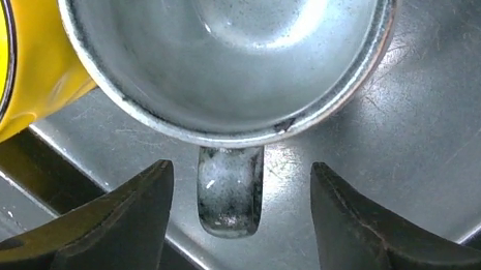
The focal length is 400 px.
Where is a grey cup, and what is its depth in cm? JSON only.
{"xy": [230, 0], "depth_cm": 16.8}
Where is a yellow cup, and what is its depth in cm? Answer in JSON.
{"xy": [31, 67], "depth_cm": 11.1}
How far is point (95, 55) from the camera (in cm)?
9.9
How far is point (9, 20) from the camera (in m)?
0.10
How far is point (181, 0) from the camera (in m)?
0.16
